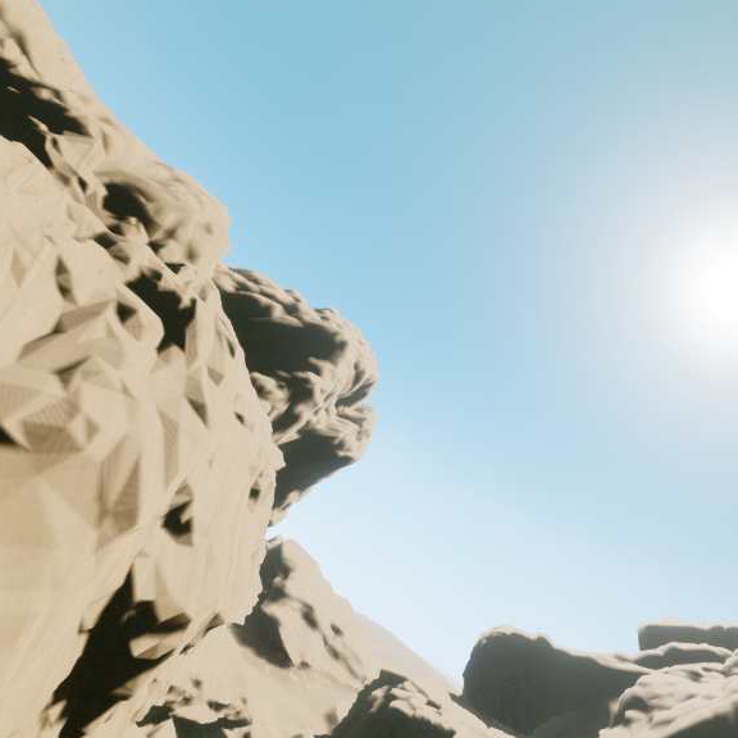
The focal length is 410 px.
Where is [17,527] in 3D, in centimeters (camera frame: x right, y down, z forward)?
(-719, 322, 850)

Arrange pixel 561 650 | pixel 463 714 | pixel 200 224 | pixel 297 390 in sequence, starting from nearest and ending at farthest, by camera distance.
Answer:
pixel 200 224 → pixel 297 390 → pixel 463 714 → pixel 561 650

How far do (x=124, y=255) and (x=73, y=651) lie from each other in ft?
44.1

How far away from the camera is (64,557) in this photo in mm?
8766

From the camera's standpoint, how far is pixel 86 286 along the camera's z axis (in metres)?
13.5

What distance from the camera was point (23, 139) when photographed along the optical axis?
58.8ft

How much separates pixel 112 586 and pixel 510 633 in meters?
68.4

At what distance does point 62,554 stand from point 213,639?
68770mm

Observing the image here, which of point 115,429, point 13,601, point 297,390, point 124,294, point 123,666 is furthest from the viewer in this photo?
point 297,390

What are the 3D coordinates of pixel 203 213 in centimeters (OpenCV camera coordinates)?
(-964, -907, 2367)

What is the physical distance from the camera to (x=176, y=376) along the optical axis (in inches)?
557

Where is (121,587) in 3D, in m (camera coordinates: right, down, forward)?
(-7.03, 6.17, 11.81)

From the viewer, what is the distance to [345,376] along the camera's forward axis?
43.4m

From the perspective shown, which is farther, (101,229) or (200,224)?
(200,224)

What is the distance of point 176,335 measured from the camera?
51.7ft

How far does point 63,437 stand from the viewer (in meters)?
9.98

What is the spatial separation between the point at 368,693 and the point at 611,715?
95.0 ft

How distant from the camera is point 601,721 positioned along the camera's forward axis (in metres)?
45.3

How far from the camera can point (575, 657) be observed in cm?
5401

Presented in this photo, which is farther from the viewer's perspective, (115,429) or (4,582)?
(115,429)

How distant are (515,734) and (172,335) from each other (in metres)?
59.0

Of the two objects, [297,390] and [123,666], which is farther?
[297,390]

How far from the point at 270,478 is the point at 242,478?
2.83 metres
